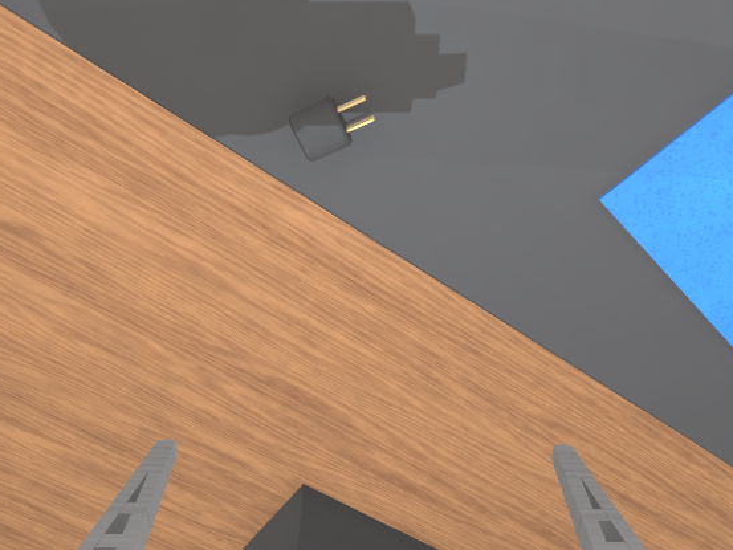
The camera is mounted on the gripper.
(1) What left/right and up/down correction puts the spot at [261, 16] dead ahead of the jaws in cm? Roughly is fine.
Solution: 6 centimeters left, then 6 centimeters up
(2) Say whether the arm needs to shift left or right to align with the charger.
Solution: Left
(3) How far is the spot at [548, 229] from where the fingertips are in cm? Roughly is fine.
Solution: 30 centimeters
